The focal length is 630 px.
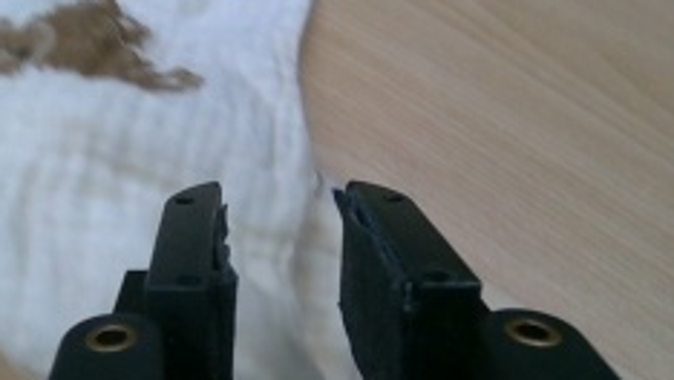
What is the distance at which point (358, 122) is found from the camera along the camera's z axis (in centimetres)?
20.6

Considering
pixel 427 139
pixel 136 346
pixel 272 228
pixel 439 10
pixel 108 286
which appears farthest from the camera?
pixel 439 10

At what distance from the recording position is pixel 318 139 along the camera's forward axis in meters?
0.199

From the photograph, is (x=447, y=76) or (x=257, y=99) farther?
(x=447, y=76)

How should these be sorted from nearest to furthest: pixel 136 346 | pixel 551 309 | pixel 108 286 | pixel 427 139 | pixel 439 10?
pixel 136 346
pixel 108 286
pixel 551 309
pixel 427 139
pixel 439 10

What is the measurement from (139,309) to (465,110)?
0.160 meters

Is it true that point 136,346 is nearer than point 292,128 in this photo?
Yes

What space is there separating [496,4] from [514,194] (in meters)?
0.086

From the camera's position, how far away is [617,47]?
0.242 meters

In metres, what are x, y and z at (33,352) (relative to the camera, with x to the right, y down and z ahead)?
(-0.057, 0.031, 0.109)

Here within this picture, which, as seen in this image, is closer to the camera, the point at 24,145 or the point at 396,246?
the point at 396,246

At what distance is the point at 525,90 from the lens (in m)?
0.224

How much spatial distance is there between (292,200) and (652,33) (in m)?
0.166

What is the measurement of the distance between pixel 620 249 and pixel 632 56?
0.272ft

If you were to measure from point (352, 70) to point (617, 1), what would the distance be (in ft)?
0.363

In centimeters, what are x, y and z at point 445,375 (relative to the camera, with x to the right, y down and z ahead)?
(1.2, 2.1, 7.3)

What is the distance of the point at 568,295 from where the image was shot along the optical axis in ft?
0.597

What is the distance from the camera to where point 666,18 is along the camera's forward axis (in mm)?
254

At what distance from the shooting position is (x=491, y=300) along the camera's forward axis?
0.177 meters

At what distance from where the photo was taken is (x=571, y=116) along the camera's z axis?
0.722ft

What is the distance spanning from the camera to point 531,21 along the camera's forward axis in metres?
0.245

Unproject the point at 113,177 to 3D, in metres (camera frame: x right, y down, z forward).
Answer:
(-0.048, -0.003, 0.130)

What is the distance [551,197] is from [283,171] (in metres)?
0.086
